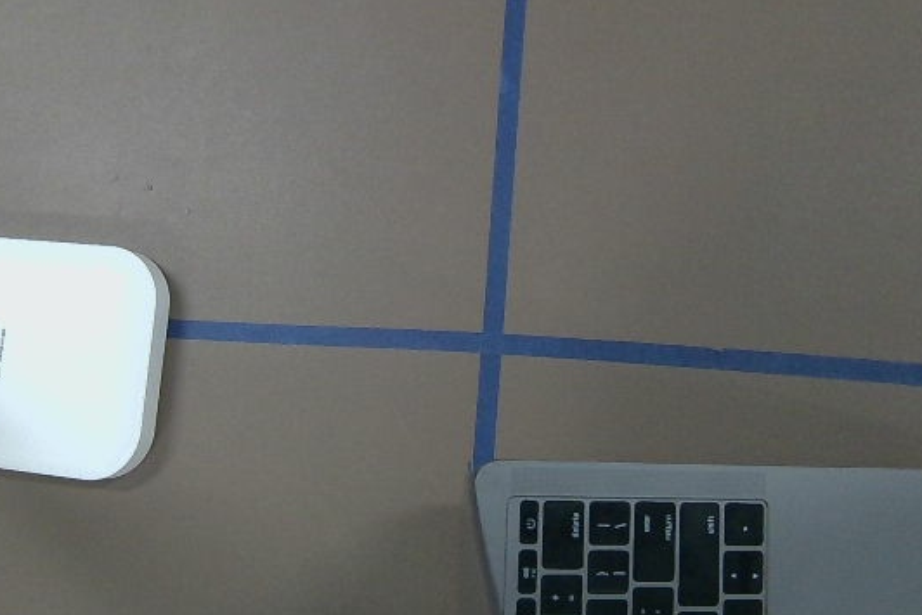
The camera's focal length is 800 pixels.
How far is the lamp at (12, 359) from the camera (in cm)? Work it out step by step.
Actual size ≈ 12.0 cm
Edge pixels: (2, 469), (25, 239)
Size in the image = √((25 - 2)² + (469 - 239)²) = 231 px
Distance from the camera = focal length × actual size / size in the image = 800 × 12.0 / 231 = 41.6 cm
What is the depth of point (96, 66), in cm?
43.6
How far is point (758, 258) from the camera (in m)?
0.368
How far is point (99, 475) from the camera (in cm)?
40.9
